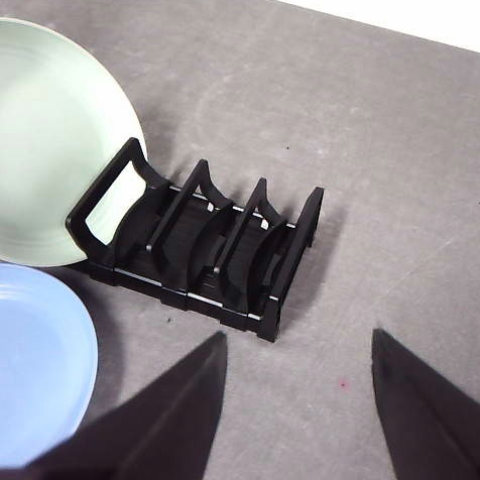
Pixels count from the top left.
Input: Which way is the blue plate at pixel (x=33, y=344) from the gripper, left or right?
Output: left
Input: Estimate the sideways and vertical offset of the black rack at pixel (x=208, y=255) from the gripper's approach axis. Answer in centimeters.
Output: left: 8.4 cm and down: 9.6 cm
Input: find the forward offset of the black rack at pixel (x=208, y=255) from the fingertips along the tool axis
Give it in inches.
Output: 11.1 in
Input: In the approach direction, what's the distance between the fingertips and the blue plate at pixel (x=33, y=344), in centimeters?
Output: 20.8 cm
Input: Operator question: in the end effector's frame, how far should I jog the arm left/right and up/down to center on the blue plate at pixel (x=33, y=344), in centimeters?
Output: left: 21.4 cm and down: 14.2 cm
